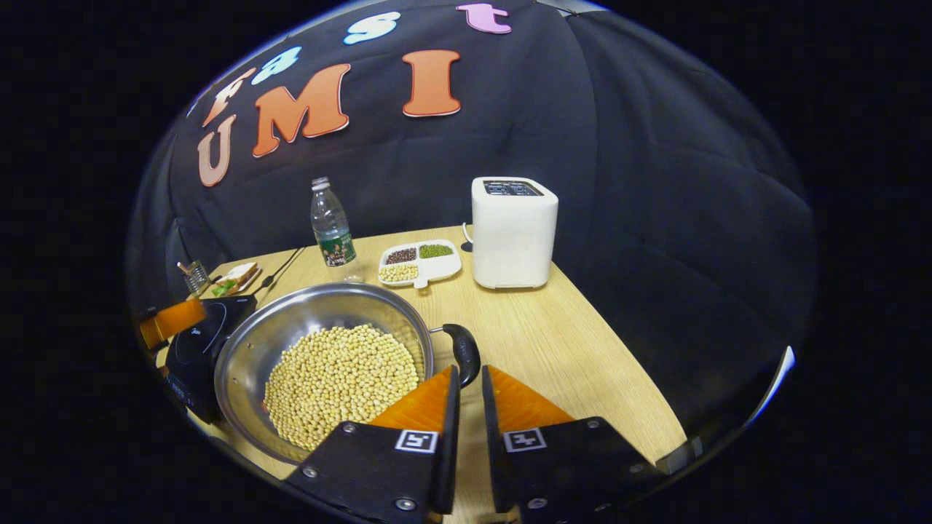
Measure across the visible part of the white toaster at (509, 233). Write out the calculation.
Real size ≈ 11.3 cm
Edge pixels: (472, 233), (555, 233)
Size in pixels = 555 − 472 = 83 px
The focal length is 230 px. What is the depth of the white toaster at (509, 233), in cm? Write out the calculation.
Distance from the camera = focal length × real size ÷ size in pixels = 230 × 11.3 ÷ 83 = 31.3 cm
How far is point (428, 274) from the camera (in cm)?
38.7
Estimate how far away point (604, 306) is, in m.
0.720
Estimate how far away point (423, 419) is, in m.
0.079
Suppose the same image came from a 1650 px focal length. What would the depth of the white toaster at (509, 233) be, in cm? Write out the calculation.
Distance from the camera = focal length × real size ÷ size in pixels = 1650 × 11.3 ÷ 83 = 224.6 cm
